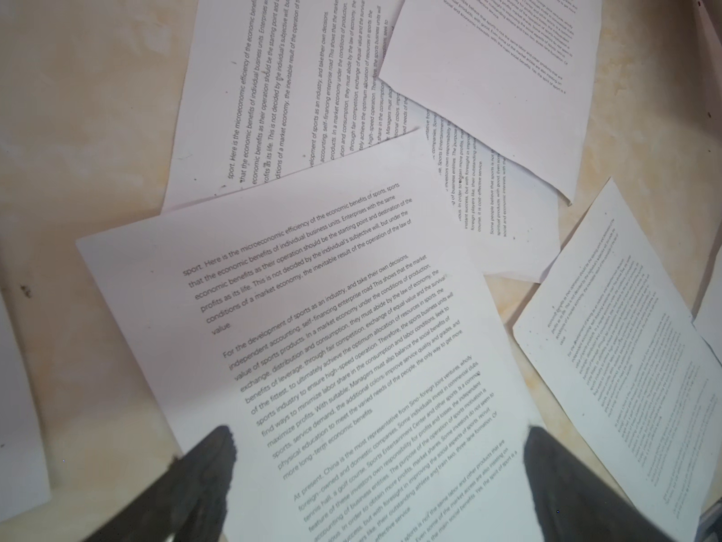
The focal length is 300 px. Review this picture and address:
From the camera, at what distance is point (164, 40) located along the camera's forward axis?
0.17 m

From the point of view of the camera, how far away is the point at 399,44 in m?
0.23

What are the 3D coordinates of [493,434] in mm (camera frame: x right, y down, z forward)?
(97, 111, 216)

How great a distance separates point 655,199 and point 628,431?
23.2 cm

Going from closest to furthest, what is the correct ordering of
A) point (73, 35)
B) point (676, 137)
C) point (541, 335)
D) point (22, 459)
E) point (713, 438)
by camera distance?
point (22, 459) → point (73, 35) → point (541, 335) → point (713, 438) → point (676, 137)

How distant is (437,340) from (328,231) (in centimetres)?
10.2

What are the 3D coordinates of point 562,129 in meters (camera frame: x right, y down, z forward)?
(0.191, -0.125, 0.277)

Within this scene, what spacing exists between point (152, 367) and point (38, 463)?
5.3cm

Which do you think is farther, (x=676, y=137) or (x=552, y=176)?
(x=676, y=137)

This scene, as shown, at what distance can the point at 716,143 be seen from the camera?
384 mm

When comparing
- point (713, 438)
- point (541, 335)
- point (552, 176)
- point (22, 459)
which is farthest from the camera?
point (713, 438)

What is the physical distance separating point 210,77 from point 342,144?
0.269 feet

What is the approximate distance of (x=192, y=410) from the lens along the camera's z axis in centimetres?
15.6

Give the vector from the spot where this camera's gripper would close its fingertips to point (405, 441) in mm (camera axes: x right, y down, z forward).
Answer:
(25, 51, 100)

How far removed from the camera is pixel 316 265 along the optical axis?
187mm

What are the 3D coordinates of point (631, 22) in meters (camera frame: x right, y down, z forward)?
(0.320, -0.275, 0.342)

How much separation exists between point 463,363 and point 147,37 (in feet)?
0.87

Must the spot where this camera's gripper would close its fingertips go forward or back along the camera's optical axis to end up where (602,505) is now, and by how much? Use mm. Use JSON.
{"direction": "back", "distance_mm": 32}

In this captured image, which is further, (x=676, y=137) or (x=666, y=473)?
(x=676, y=137)

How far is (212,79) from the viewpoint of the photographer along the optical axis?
18.0cm

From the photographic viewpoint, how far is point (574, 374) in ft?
0.82

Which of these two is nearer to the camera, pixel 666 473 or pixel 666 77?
pixel 666 473

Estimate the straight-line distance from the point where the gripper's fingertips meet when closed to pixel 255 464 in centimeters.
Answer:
10.3

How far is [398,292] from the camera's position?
203 millimetres

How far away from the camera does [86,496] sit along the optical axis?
0.465 ft

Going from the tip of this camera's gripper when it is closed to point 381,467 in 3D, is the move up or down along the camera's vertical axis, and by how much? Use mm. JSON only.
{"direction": "down", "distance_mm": 62}

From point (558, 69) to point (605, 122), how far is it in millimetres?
76
